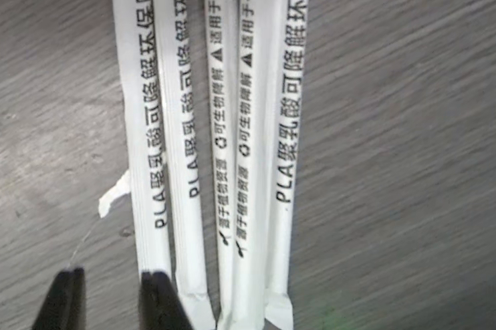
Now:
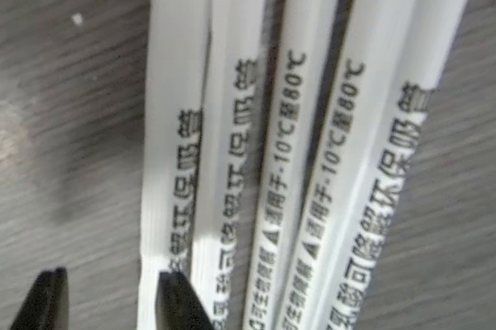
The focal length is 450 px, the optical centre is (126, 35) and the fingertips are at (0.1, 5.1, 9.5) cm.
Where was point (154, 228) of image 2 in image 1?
[128, 59]
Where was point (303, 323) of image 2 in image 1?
[254, 131]
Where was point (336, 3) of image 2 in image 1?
out of view
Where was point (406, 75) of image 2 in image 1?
out of view
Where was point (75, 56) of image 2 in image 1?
out of view
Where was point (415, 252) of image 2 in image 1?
[339, 73]
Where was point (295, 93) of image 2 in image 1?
out of view
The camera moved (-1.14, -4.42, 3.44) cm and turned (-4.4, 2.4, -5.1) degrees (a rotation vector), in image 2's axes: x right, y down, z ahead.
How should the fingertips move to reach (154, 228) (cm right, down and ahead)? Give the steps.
In image 1: (128, 59)
Lens distortion: small
Without the rotation = (128, 59) rotated by (4.4, -2.4, 5.1) degrees = (109, 24)
Parallax in y = 24 − 228 = -204 px
Pixels from centre = 24 − 35 = -11 px
Depth = (focal length × move down − pixels from centre × move ahead) ÷ parallax = (450 × (-4.42) − (-11) × 3.44) ÷ (-204) = (-1989 − (-37.84)) ÷ (-204) = -1951.16 ÷ (-204) = 9.6 cm
Right of the camera ≈ 0.6 cm
Down from the camera ≈ 3.8 cm
Offset = (right, down, depth) − fingertips = (0.6, 3.8, 9.6) − (0.1, 5.1, 9.5) = (0.5, -1.3, 0.1) cm
Would closing now pinch that exact spot? maybe
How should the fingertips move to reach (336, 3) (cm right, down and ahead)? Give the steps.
In image 1: out of view, so can't triangulate
Estimated depth ≈ 8.6 cm
Right of the camera = (x − centre x) × depth ÷ focal length = (336 − 126) × 8.6 ÷ 450 = 4.0 cm
Down from the camera = (y − centre y) × depth ÷ focal length = (3 − 35) × 8.6 ÷ 450 = -0.6 cm
Offset = (right, down, depth) − fingertips = (4.0, -0.6, 8.6) − (0.1, 5.1, 9.5) = (3.9, -5.7, -0.9) cm
Would closing now pinch that exact spot? no
